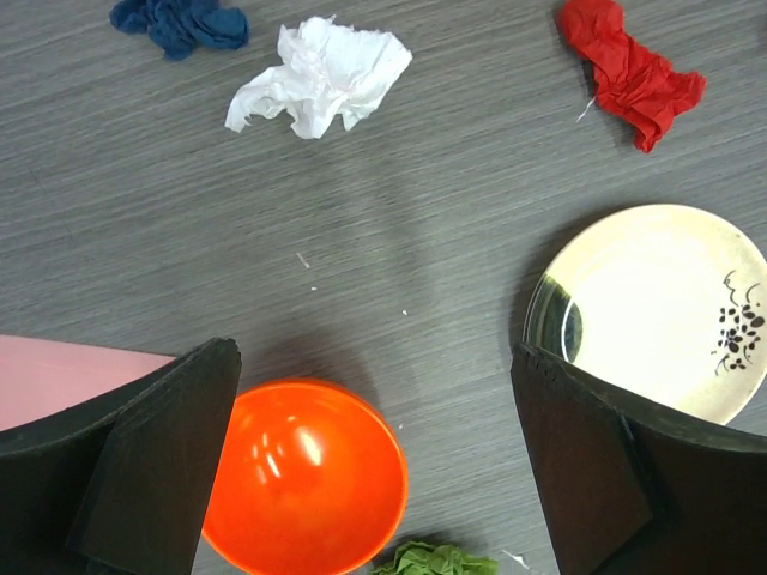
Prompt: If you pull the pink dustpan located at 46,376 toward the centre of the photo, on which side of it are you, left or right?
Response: Right

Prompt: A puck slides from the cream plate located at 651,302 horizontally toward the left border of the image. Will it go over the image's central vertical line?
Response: Yes

